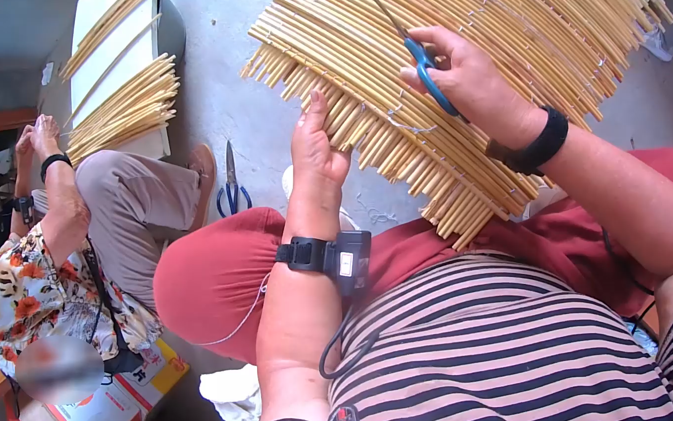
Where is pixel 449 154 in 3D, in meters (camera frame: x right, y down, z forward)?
(0.132, -0.067, 0.338)

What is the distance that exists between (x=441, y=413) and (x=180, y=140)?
0.90 m

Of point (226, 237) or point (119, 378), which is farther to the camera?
point (119, 378)

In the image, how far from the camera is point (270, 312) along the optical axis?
31.6cm

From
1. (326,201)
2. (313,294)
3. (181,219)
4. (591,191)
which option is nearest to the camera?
(591,191)

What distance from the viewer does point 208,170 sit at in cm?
74.9

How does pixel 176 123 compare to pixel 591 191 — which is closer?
pixel 591 191

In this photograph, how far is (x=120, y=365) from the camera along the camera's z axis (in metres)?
0.49

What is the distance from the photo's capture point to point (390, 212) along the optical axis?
0.69 meters

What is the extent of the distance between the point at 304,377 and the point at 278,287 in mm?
101

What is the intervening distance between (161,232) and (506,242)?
3.486ft

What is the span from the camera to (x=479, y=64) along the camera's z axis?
0.699 ft

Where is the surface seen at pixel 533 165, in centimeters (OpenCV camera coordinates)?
(16.4, -4.0, 21.6)

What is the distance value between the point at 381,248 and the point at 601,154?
0.29m

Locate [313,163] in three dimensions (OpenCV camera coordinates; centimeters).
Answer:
(-2.6, -5.3, 34.1)

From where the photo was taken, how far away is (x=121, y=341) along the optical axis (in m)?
0.50

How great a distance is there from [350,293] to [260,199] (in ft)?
1.63

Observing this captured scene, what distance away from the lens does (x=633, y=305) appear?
22.8cm

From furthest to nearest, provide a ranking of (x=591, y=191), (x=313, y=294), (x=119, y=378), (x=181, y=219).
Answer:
(x=119, y=378)
(x=181, y=219)
(x=313, y=294)
(x=591, y=191)

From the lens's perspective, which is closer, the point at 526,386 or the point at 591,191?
the point at 526,386

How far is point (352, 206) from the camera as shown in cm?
70.2

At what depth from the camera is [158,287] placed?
1.009 ft

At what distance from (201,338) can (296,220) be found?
0.18m
